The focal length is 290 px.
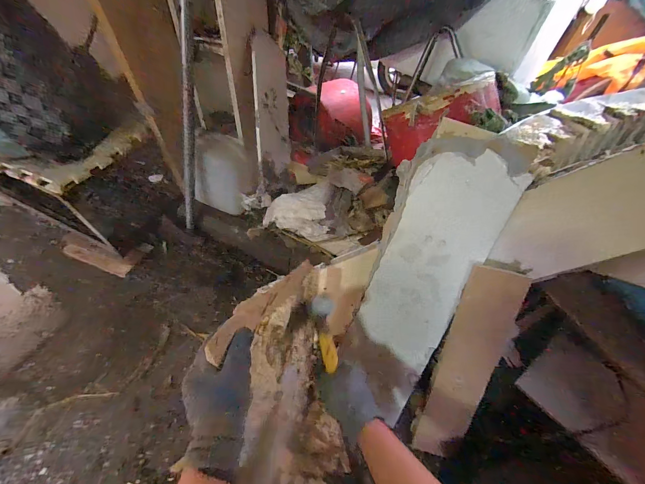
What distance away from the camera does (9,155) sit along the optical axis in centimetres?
73.2

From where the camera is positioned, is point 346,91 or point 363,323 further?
point 346,91

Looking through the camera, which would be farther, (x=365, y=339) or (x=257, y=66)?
(x=257, y=66)

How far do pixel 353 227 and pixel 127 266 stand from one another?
77.2 cm

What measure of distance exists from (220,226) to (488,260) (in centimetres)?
85.2

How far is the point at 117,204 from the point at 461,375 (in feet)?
4.47

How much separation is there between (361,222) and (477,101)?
1.387 ft

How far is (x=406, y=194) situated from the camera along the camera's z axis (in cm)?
58.0

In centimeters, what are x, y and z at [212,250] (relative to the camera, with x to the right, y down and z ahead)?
(-40.5, 3.2, 105.3)

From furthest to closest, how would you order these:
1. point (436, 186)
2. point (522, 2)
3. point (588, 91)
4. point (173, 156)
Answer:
point (588, 91) → point (173, 156) → point (522, 2) → point (436, 186)

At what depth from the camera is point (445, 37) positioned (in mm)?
862

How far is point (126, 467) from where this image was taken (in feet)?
2.13

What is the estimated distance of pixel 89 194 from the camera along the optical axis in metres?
1.09

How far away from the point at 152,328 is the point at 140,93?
26.72 inches

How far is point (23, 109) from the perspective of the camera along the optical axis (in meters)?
0.68

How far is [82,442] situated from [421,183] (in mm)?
970

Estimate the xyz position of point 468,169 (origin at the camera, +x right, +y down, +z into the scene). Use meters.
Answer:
(0.277, -0.138, 0.542)

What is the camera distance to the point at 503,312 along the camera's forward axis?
1.921 ft

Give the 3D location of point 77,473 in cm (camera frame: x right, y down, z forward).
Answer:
(-54.7, 51.7, 63.6)

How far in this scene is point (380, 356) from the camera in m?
0.70

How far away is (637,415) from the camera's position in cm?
52.5

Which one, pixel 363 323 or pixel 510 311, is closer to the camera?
pixel 510 311

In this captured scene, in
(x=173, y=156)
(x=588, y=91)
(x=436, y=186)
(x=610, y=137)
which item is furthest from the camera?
(x=588, y=91)
